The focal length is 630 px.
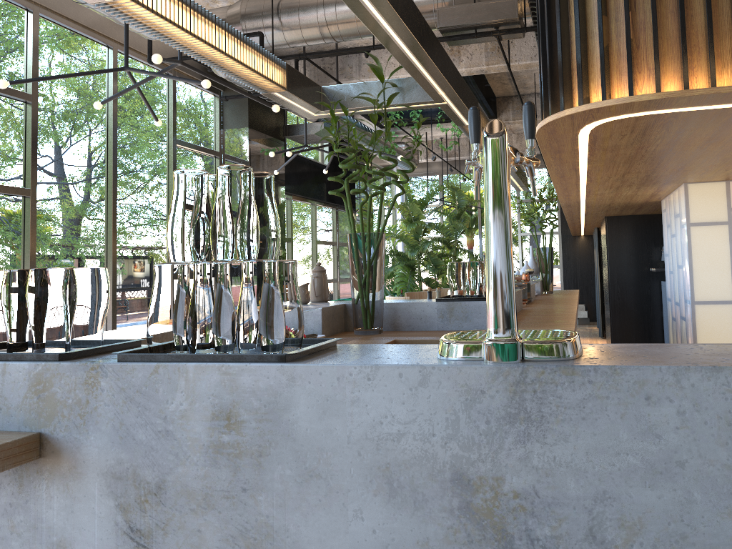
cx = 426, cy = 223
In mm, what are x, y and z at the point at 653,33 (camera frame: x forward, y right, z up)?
(2588, 925, 774)

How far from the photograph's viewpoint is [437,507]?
3.84 feet

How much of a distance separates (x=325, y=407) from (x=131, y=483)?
1.54 ft

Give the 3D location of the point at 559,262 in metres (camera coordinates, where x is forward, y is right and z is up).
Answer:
(15.27, 3.20, -0.94)

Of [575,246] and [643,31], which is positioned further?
[575,246]

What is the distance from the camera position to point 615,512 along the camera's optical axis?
1.10 meters

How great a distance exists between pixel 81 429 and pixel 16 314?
0.36 meters

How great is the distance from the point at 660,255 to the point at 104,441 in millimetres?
8356

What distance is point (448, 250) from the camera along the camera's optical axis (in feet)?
41.6

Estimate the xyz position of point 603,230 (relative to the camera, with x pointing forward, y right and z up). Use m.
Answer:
(9.68, 2.70, -0.10)

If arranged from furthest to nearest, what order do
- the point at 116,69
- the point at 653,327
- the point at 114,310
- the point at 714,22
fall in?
the point at 653,327
the point at 114,310
the point at 116,69
the point at 714,22

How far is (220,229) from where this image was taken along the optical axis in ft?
4.44

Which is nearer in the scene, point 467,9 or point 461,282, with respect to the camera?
point 461,282

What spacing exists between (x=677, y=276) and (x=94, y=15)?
6.12m

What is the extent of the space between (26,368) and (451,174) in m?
14.8

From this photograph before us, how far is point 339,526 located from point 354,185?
434 inches

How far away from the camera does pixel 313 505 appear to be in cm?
123

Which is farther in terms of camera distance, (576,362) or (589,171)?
(589,171)

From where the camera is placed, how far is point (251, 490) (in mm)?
1261

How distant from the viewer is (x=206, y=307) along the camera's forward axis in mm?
1359

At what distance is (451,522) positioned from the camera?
3.82ft

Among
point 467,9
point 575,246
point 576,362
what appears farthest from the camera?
point 575,246

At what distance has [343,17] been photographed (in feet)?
18.7
